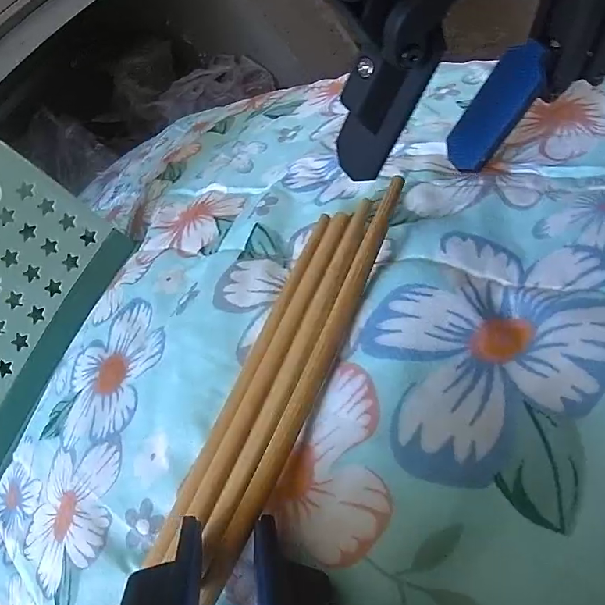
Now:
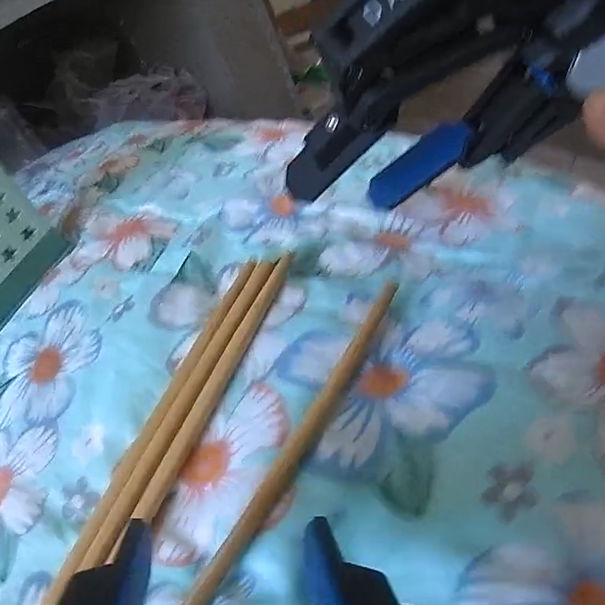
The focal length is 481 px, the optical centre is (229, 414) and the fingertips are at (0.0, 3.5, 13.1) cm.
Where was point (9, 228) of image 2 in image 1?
[66, 235]
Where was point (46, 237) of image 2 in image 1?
[109, 240]
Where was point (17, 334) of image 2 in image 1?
[83, 345]
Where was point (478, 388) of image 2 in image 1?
out of view
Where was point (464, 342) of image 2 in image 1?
[598, 272]
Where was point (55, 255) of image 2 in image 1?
[124, 257]
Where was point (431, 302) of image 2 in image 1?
[547, 230]
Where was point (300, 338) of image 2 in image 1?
[389, 298]
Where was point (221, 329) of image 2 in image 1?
[294, 303]
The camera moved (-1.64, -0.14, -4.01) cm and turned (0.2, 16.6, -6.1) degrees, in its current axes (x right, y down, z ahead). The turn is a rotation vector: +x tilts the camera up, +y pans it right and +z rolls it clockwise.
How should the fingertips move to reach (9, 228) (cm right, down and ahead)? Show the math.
Same point in image 1: (66, 235)
Lens distortion: too large to triangulate
Estimated depth ≈ 26.1 cm
Right of the camera ≈ -13.7 cm
Down from the camera ≈ -11.6 cm
Offset = (right, down, depth) - fingertips = (-13.7, -11.6, 26.1) - (0.0, 3.5, 13.1) = (-13.7, -15.1, 13.0) cm
Between the fingers? no
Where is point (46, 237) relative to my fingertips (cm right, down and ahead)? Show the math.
Same point in image 1: (109, 240)
Lens distortion: too large to triangulate
Estimated depth ≈ 28.1 cm
Right of the camera ≈ -11.9 cm
Down from the camera ≈ -11.5 cm
Offset = (right, down, depth) - fingertips = (-11.9, -11.5, 28.1) - (0.0, 3.5, 13.1) = (-11.9, -15.0, 15.0) cm
Between the fingers? no
